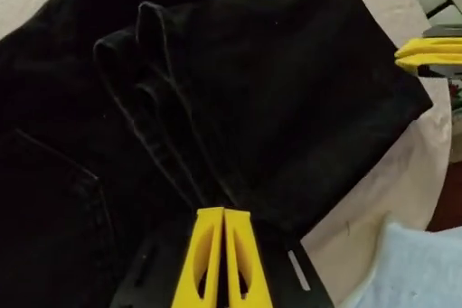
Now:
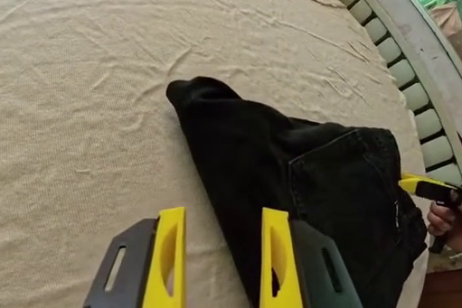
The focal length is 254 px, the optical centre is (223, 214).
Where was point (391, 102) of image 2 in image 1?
out of view
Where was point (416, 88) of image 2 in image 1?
out of view
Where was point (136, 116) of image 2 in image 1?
hidden
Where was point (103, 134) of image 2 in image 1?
hidden
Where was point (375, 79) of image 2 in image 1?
out of view
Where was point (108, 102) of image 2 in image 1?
hidden
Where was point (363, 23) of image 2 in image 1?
out of view
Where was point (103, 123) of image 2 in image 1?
hidden
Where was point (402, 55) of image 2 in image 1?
out of view
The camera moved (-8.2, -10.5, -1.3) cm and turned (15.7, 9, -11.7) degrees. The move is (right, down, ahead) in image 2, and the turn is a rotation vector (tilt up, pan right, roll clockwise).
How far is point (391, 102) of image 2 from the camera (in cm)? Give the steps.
Same point in image 1: out of view, so can't triangulate
Estimated depth ≈ 68.1 cm
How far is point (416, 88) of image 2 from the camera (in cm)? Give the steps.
Same point in image 1: out of view, so can't triangulate
Estimated depth ≈ 100.2 cm
